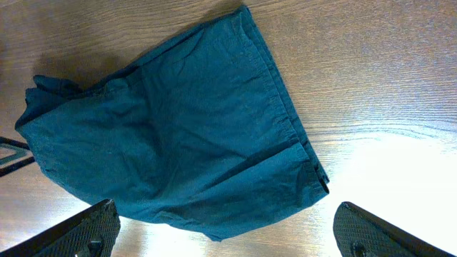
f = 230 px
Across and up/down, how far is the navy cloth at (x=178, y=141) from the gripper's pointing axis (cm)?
7.8 left, then 10.3 down
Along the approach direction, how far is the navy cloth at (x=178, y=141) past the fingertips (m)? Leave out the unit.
0.256
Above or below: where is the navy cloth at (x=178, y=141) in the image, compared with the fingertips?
above
